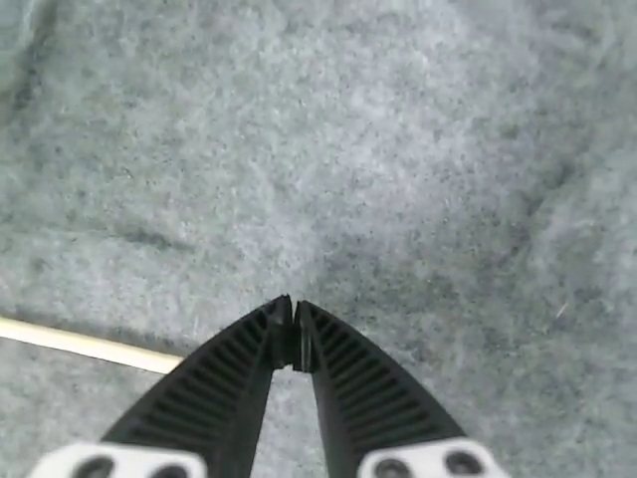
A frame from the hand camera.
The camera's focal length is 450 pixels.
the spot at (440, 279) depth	14 cm
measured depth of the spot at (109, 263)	14 cm
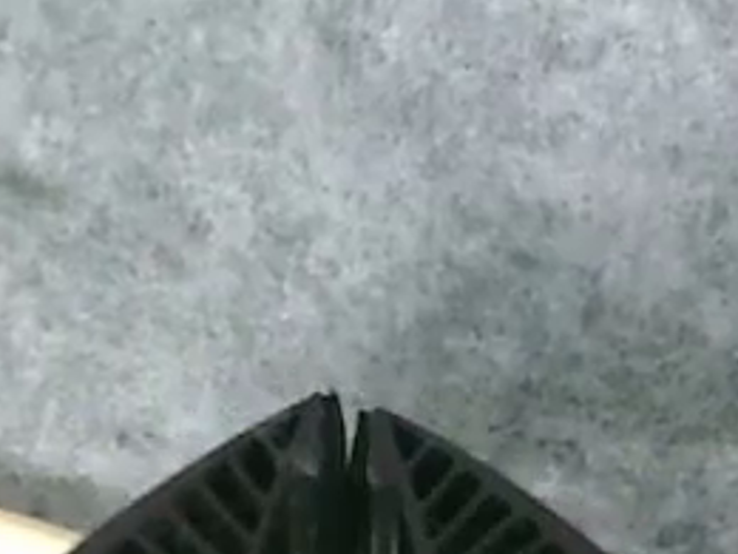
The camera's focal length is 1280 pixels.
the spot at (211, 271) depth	14 cm
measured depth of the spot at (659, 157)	14 cm
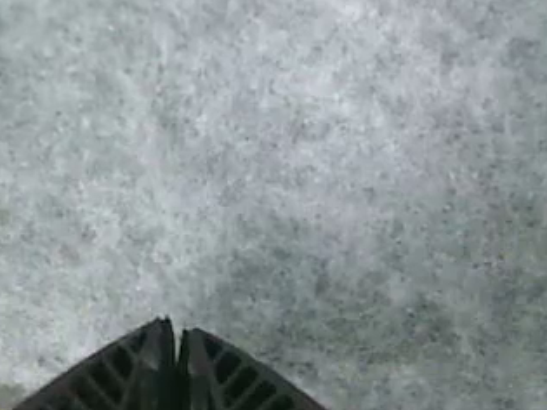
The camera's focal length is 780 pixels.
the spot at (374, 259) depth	14 cm
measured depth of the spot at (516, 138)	15 cm
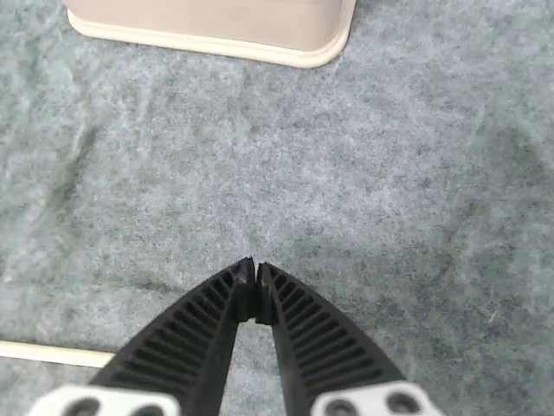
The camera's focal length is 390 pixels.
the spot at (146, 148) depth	18 cm
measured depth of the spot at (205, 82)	19 cm
